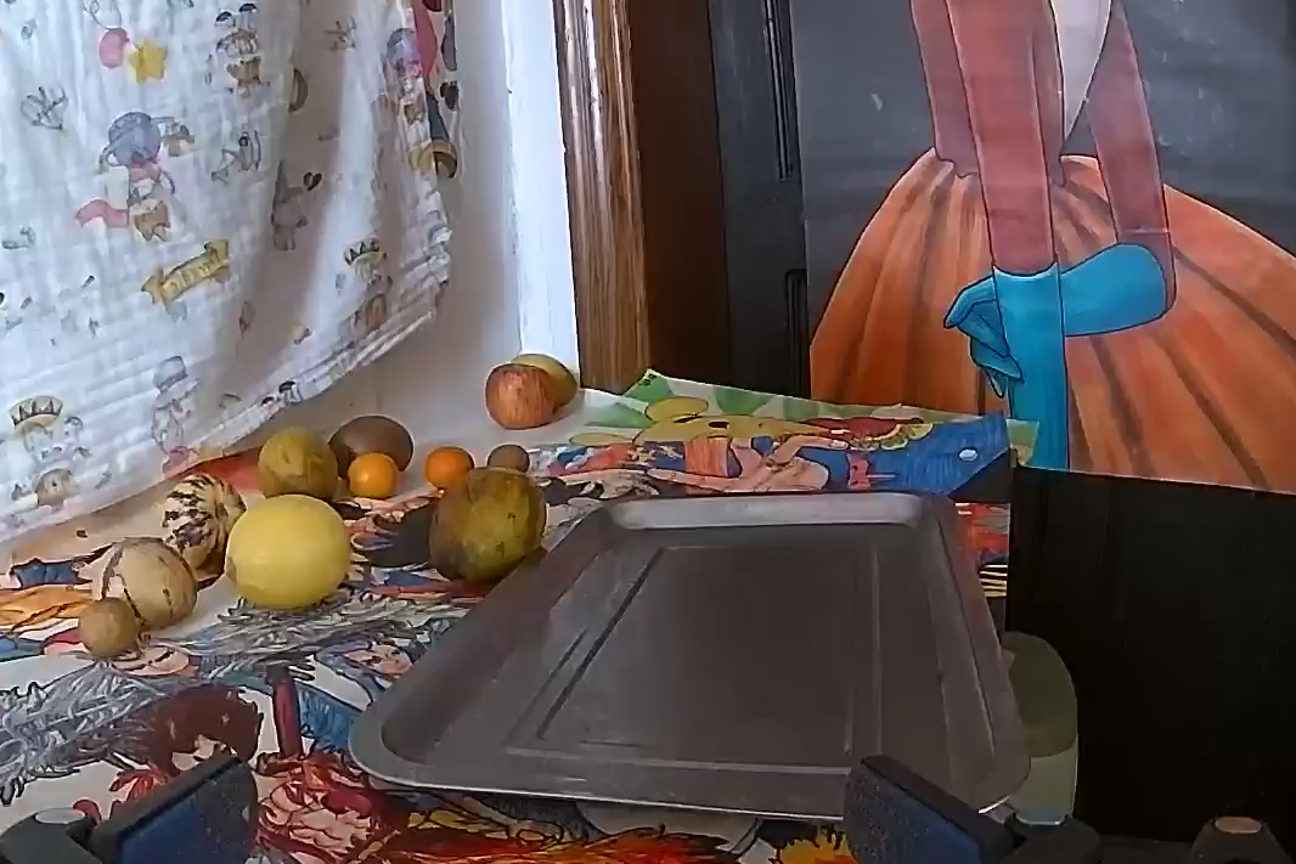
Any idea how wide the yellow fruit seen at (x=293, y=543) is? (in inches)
~2.2in
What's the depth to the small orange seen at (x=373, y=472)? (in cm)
~58.8cm
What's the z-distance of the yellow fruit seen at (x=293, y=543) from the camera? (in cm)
~39.1cm
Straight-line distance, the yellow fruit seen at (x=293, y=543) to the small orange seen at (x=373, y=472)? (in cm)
~20.2cm
